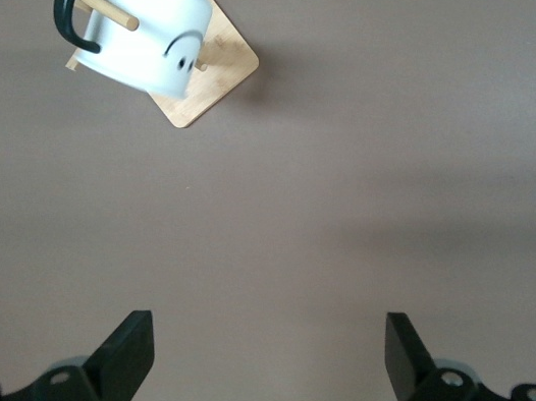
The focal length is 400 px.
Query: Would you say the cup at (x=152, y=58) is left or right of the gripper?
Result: Left.
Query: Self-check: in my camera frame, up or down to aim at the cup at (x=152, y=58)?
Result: Up.
